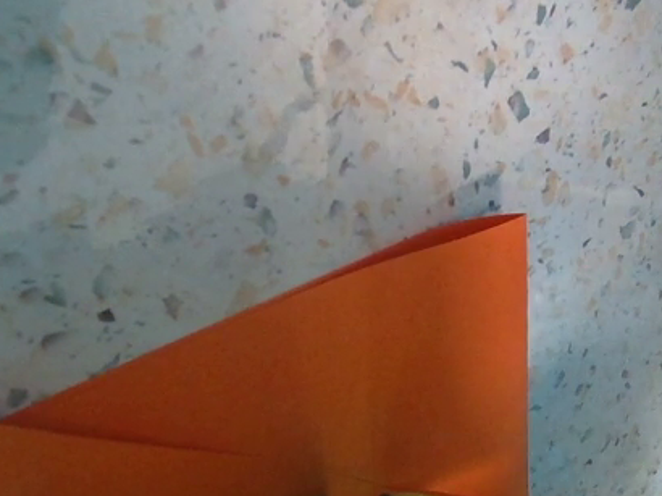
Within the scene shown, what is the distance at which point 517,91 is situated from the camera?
0.091m

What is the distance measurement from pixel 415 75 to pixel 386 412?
4.6cm

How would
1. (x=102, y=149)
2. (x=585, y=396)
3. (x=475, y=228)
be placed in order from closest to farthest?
(x=102, y=149), (x=475, y=228), (x=585, y=396)

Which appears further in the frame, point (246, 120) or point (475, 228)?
point (475, 228)

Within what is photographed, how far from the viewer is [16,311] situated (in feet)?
0.200

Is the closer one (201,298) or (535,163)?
(201,298)

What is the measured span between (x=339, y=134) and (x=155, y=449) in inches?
1.68

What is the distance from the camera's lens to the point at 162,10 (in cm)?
6.2

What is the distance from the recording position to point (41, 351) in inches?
2.48

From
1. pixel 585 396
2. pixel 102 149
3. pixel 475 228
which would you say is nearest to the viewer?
pixel 102 149

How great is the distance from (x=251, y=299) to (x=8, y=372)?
2.7 centimetres

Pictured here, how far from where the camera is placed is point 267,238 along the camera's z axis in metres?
0.074

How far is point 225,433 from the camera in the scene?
76mm

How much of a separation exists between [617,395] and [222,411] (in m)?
0.092

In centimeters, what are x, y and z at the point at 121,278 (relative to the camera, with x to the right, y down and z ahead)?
(-2.2, 0.3, 6.6)

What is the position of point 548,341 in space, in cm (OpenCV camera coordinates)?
(3.9, 1.7, 11.1)

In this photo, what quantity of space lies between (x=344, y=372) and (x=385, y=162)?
0.092 feet

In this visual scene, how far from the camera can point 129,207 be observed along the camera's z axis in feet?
0.212

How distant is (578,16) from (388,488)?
7.6 cm

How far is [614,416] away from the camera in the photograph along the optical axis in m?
0.131

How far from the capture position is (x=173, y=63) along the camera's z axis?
6.4 centimetres

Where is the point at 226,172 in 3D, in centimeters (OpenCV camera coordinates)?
(-1.1, -0.8, 6.9)
